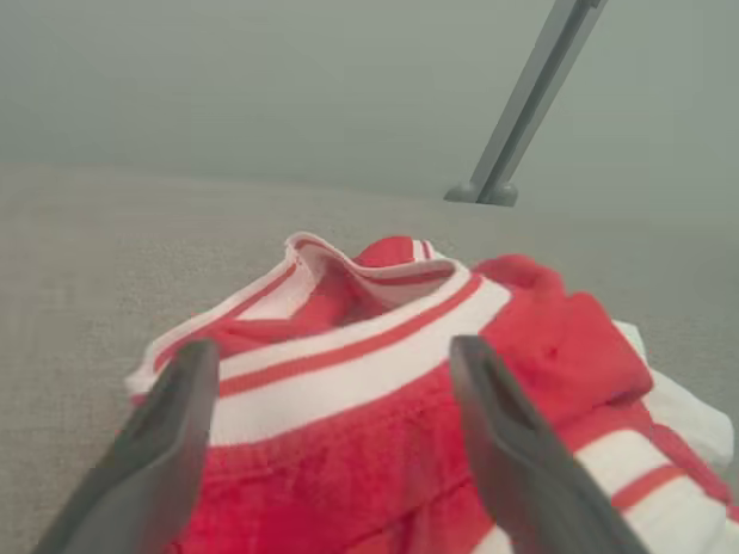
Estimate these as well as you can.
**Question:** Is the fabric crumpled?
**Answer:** Yes, the fabric is crumpled and folded.

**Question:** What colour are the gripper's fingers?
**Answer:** Dark grey

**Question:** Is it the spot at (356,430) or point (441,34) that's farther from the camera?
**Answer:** point (441,34)

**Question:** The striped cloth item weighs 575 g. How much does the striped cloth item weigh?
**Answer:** 575 g

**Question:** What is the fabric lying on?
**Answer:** It is lying on a plain greyish surface with a slightly rough texture.

